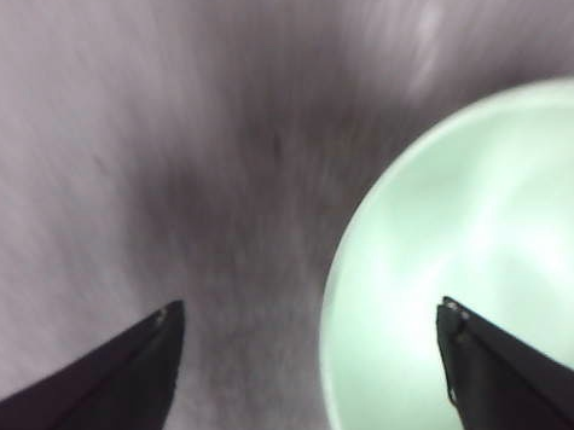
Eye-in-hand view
What depth does the camera see pixel [268, 248] at (cm)? Leave out the unit.

23.2

Pixel [434, 152] or pixel [201, 70], which one's closer?

pixel [434, 152]

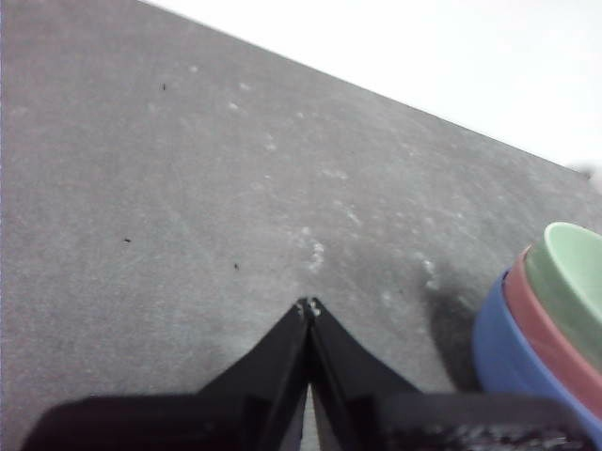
What depth does the camera see pixel [532, 288] at (cm)? Leave out the unit.

25.4

Pixel [217, 93] or pixel [255, 362], which one's closer?

pixel [255, 362]

